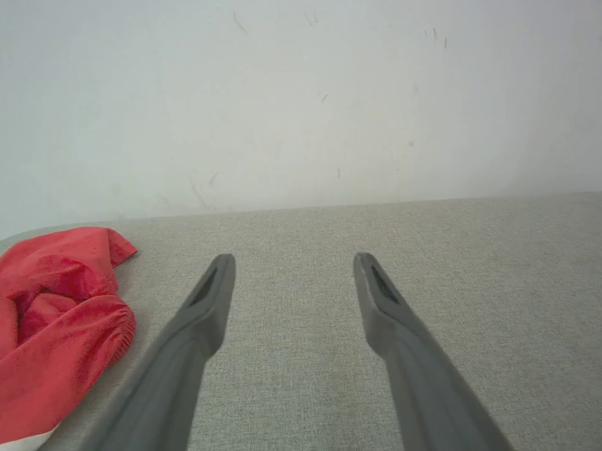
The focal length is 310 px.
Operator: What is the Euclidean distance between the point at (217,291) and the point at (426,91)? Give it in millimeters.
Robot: roughly 521 mm
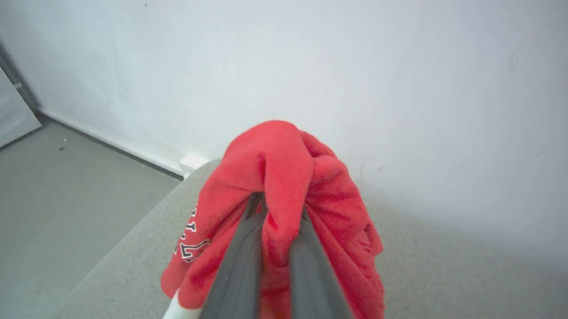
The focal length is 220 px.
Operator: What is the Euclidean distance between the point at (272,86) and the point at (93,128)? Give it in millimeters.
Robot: roughly 971 mm
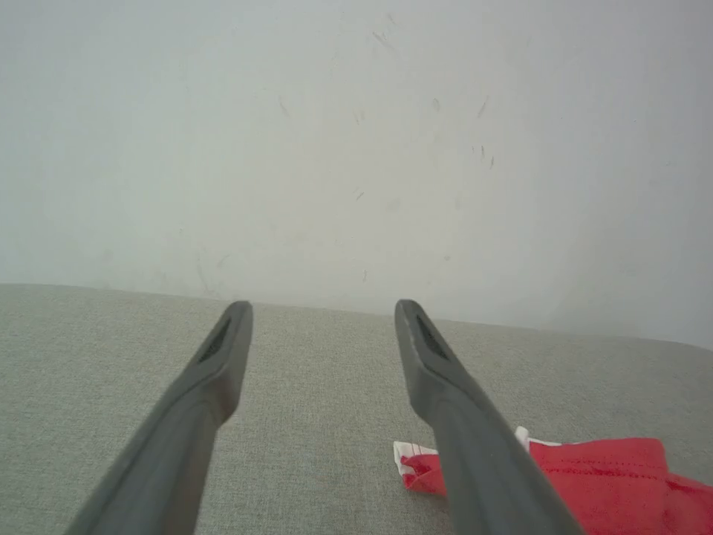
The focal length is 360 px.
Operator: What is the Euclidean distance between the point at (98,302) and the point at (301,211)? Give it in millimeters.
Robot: roughly 291 mm
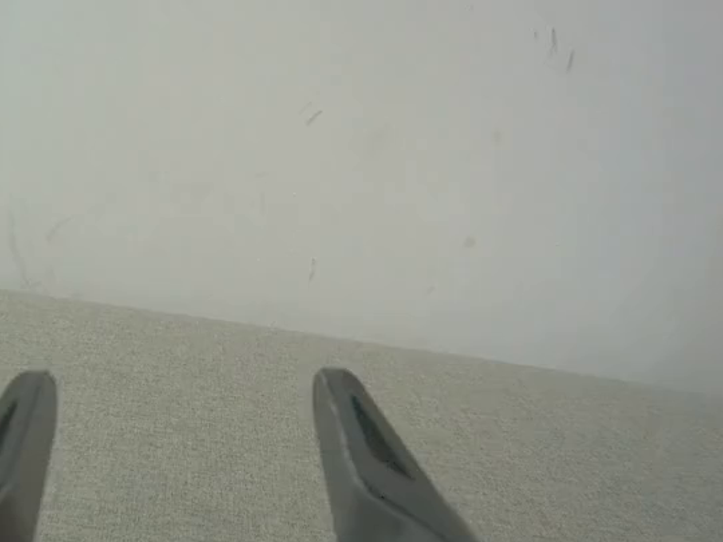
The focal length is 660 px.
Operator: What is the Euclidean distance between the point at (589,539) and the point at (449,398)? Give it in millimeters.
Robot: roughly 120 mm
